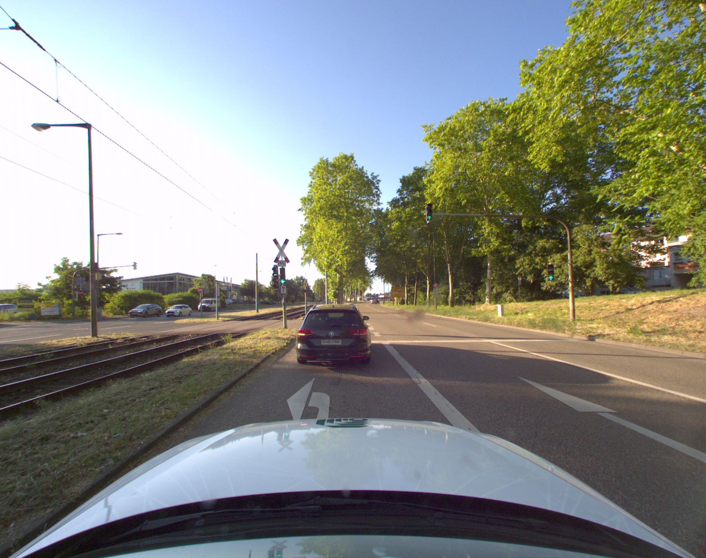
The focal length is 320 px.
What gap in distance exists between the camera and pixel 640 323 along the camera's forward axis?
12689mm

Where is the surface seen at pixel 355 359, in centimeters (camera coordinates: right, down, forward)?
(3, 170, 663)

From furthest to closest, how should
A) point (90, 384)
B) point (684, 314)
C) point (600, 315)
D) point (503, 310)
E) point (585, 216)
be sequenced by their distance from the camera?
point (585, 216) → point (503, 310) → point (600, 315) → point (684, 314) → point (90, 384)

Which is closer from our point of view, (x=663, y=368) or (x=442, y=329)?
(x=663, y=368)

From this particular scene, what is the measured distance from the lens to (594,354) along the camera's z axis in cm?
861

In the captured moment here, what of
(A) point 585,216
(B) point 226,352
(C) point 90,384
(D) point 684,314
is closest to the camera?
(C) point 90,384

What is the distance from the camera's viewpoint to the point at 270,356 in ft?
26.9

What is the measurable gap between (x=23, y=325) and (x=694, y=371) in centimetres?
4267

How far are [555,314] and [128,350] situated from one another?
20891 mm

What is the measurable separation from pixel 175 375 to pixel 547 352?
953 cm

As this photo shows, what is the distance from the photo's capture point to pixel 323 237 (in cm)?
4059

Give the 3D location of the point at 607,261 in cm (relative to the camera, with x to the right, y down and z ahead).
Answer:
(1874, -123, 2444)

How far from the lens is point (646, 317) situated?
1353cm

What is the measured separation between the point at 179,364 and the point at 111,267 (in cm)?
3405

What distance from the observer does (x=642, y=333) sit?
11099 mm

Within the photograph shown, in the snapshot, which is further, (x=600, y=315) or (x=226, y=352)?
(x=600, y=315)

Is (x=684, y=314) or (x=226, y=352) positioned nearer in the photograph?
(x=226, y=352)

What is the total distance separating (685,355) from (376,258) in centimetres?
6394

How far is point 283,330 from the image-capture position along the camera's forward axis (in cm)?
1424

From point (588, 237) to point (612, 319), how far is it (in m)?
16.9

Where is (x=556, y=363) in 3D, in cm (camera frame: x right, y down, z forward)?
(479, 198, 760)

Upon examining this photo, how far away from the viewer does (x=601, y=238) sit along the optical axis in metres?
28.2

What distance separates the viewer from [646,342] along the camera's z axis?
1004cm
